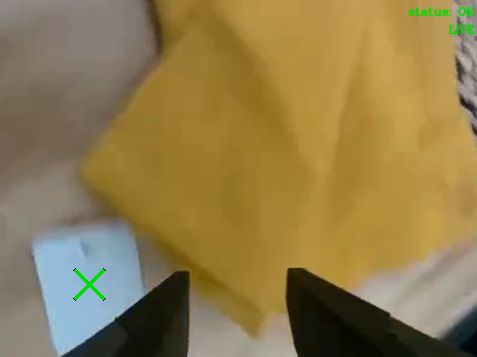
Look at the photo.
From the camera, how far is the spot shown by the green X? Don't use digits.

six inches

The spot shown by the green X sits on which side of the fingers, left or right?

left

